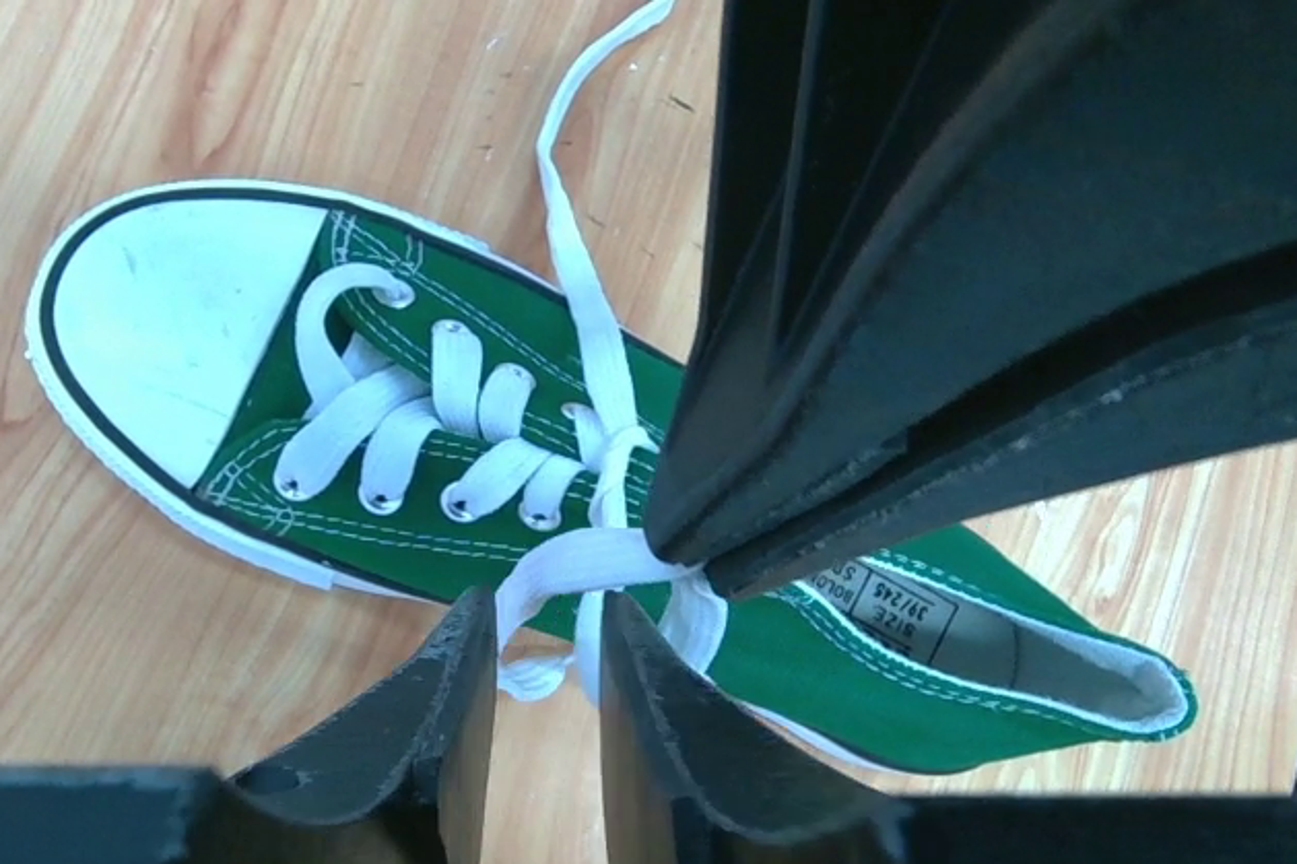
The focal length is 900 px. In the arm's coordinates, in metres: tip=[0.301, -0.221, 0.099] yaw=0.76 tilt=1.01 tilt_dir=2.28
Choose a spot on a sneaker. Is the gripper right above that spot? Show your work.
Sneaker: at (378, 411)
Spot straight below the gripper: (547, 607)
Error right in the picture ≈ -0.033 m
Error up in the picture ≈ 0.041 m
Picture right, in the arm's axes = (cos(yaw), sin(yaw)) = (cos(0.76), sin(0.76)) = (0.725, 0.689)
Picture up, in the arm's axes = (-sin(yaw), cos(yaw)) = (-0.689, 0.725)
Move = error right × picture right + error up × picture up = -0.033 × (0.725, 0.689) + 0.041 × (-0.689, 0.725) = (-0.052, 0.007) m
Goal = tip + move = (0.301, -0.221) + (-0.052, 0.007) = (0.249, -0.214) m
Distance to move = √((-0.052)² + 0.007²) = 0.052 m
Lined up (within 0.02 m)? 0.052 ≥ 0.02, so no
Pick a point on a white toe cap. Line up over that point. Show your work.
White toe cap: at (172, 283)
Spot straight below the gripper: (547, 607)
Error right in the picture ≈ -0.078 m
Error up in the picture ≈ 0.069 m
Picture right, in the arm's axes = (cos(yaw), sin(yaw)) = (cos(0.76), sin(0.76)) = (0.725, 0.689)
Picture up, in the arm's axes = (-sin(yaw), cos(yaw)) = (-0.689, 0.725)
Move = error right × picture right + error up × picture up = -0.078 × (0.725, 0.689) + 0.069 × (-0.689, 0.725) = (-0.104, -0.004) m
Goal = tip + move = (0.301, -0.221) + (-0.104, -0.004) = (0.197, -0.225) m
Distance to move = √((-0.104)² + (-0.004)²) = 0.104 m
Lined up already (within 0.02 m)? 0.104 ≥ 0.02, so no
